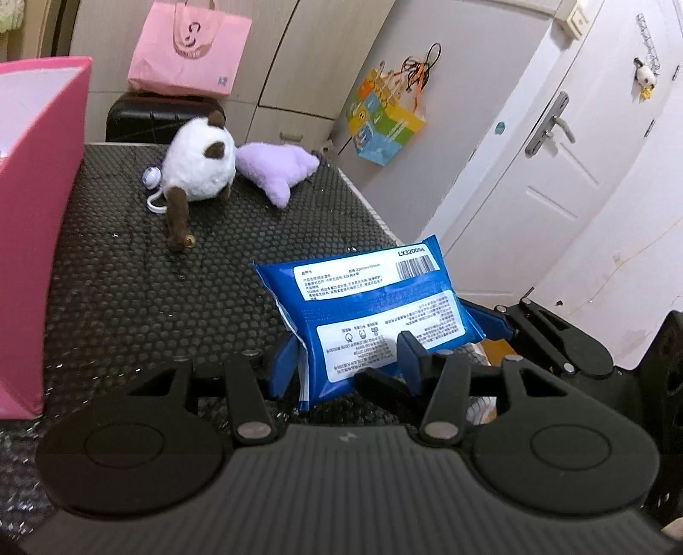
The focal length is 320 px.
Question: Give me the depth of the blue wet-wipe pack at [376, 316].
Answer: 0.171 m

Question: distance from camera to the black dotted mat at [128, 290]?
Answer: 0.182 m

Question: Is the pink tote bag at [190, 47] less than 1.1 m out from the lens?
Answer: yes

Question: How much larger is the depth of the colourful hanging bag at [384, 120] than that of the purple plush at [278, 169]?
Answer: 0.498 m

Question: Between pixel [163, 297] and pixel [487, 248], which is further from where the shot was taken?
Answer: pixel [487, 248]

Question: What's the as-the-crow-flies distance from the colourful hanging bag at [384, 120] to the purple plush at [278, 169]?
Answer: 0.608 m

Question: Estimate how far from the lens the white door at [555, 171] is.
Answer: 0.848 m

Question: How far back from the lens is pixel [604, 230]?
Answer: 1.146 m

